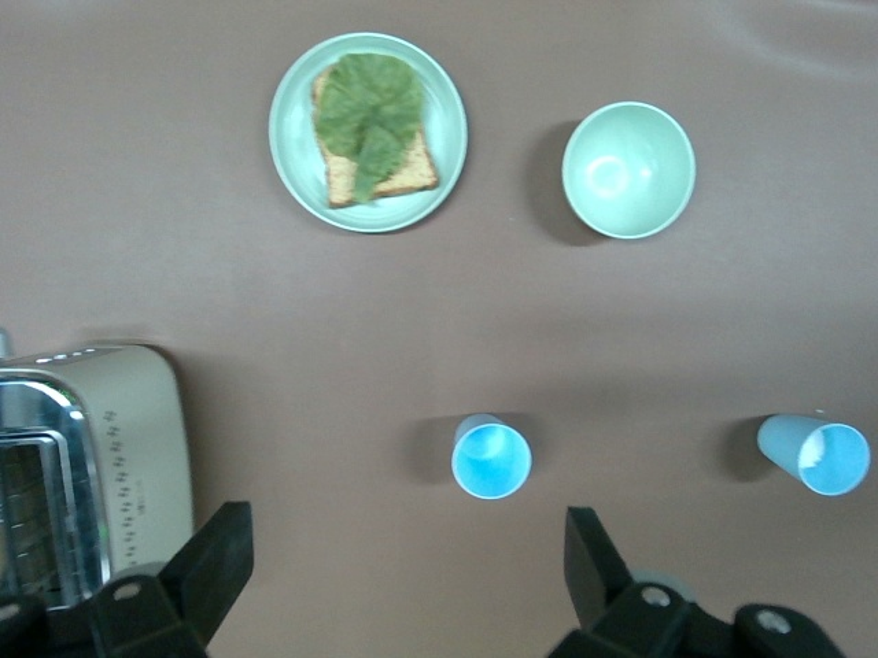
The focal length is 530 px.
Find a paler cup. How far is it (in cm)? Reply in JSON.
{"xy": [819, 454], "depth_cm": 58.2}
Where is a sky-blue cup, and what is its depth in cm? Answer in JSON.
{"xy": [493, 459], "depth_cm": 59.1}
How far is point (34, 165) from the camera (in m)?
0.549
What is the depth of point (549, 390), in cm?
60.9
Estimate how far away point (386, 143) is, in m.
0.534
